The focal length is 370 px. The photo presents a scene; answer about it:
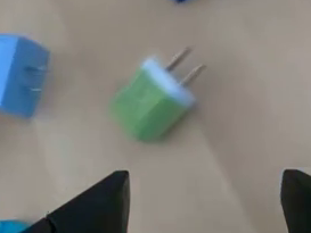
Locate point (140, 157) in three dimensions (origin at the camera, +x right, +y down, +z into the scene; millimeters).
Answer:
(-8, 23, 206)

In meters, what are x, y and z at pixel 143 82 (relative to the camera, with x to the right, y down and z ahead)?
(-0.006, -0.017, 0.183)

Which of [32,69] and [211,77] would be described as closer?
[211,77]

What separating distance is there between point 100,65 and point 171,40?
47 millimetres

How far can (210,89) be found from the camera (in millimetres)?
198

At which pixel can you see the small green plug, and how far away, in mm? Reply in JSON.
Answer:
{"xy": [151, 103], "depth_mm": 180}

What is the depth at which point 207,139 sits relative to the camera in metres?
0.193

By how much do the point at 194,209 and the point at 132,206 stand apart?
0.035 m

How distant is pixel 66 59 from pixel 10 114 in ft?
0.172

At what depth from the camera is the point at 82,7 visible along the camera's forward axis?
0.796ft

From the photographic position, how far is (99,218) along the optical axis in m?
0.077

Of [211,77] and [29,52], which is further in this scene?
[29,52]

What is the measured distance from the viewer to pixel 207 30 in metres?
0.206

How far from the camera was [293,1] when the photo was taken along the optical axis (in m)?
0.190

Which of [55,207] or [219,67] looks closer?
[219,67]

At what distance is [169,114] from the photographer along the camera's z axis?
0.183m

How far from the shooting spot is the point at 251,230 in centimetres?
17.6

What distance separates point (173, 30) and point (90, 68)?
0.057 metres
